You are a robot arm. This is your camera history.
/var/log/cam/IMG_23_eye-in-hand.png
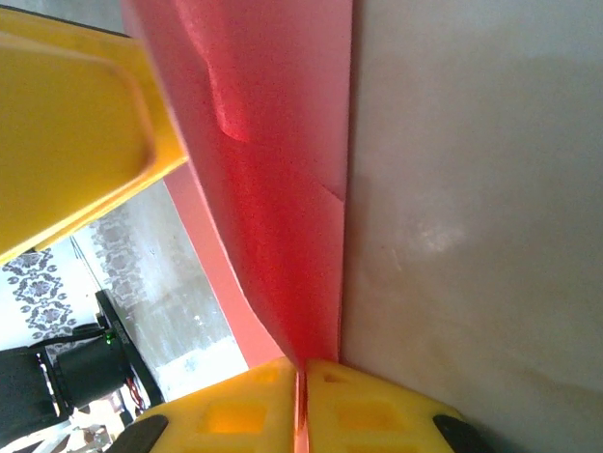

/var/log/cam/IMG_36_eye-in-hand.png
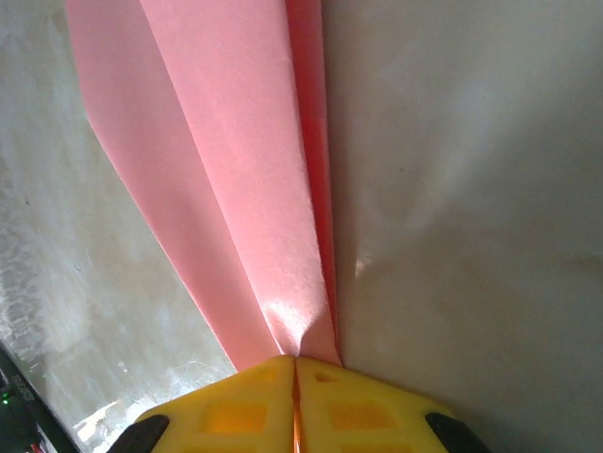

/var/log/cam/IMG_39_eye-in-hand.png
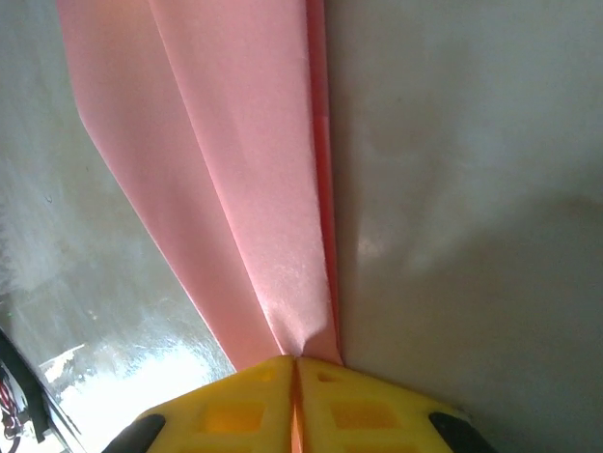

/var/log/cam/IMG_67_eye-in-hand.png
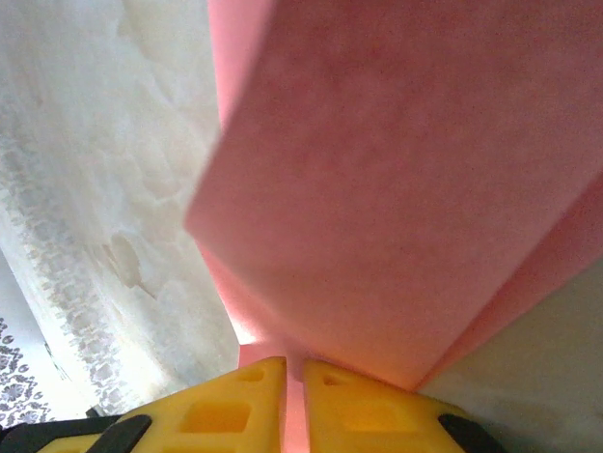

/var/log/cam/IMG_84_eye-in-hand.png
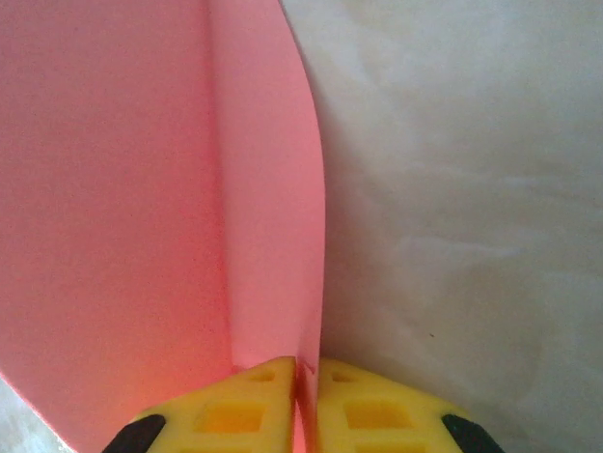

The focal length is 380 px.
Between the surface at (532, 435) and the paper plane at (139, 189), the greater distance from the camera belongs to the paper plane at (139, 189).
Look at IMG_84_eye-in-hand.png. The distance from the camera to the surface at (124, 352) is 102 mm.
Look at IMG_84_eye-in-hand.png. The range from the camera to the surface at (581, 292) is 61 mm.
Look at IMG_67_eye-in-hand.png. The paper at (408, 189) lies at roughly 57 mm from the camera.
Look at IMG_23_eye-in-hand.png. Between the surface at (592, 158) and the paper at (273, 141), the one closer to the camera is the surface at (592, 158).
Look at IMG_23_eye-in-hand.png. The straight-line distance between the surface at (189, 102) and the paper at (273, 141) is 16 mm.
